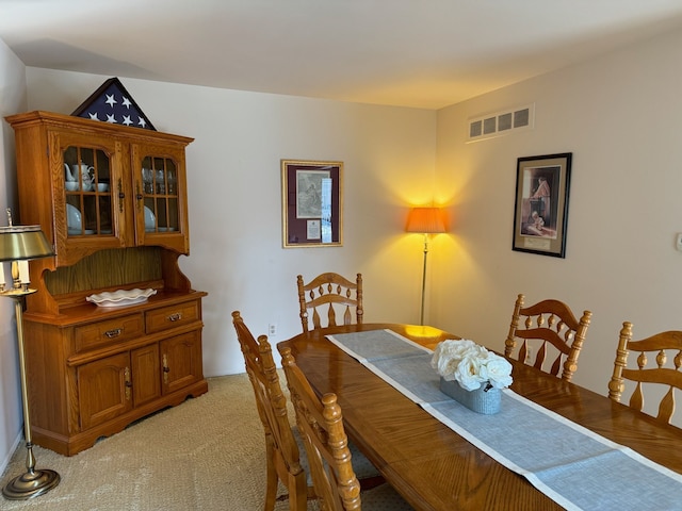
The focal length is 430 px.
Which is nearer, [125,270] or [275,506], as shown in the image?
[275,506]

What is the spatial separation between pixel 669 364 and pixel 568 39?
1.91 meters

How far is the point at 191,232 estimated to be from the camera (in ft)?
11.4

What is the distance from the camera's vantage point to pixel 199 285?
3.55 m

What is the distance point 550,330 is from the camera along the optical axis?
200 cm

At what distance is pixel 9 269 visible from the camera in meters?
2.50

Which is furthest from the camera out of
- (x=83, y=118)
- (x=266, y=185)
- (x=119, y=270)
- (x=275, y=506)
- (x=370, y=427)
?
(x=266, y=185)

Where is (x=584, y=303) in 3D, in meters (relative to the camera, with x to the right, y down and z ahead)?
(1.62, 0.32, 2.90)

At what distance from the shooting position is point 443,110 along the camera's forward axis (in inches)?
165

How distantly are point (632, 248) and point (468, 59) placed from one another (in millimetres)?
1549

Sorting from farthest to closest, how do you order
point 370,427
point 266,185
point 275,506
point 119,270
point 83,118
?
point 266,185, point 119,270, point 83,118, point 275,506, point 370,427

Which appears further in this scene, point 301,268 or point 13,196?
point 301,268

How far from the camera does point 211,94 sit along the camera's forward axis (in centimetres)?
345

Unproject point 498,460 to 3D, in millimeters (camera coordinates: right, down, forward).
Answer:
(424, 554, 1173)

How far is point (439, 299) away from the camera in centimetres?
436

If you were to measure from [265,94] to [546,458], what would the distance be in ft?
10.8

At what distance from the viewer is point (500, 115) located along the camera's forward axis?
11.5 feet

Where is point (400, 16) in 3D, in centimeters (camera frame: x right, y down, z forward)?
(30, -120, 217)

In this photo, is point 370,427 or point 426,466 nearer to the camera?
point 426,466

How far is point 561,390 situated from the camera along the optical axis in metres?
1.65

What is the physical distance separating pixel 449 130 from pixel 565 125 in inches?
51.6

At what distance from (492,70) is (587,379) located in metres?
2.20

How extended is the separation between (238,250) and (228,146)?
33.7 inches
